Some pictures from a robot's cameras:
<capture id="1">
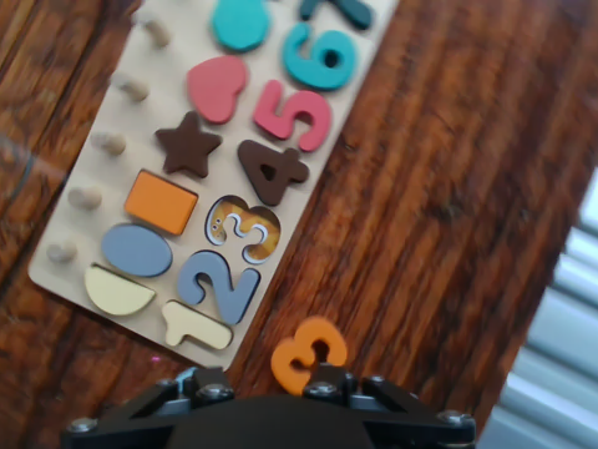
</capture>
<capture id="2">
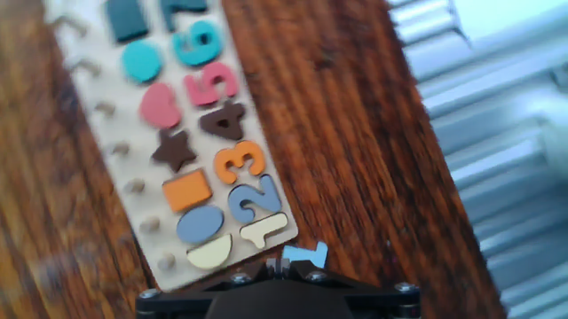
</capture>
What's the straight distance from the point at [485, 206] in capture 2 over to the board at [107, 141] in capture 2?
about 14.6 inches
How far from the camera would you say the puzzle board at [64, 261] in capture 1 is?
about 13.9 inches
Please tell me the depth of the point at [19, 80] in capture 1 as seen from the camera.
about 14.2 inches
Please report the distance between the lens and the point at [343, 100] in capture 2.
about 15.4 inches
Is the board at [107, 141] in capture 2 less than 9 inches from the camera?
no
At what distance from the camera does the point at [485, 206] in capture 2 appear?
about 15.8 inches
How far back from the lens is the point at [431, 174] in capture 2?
about 15.7 inches
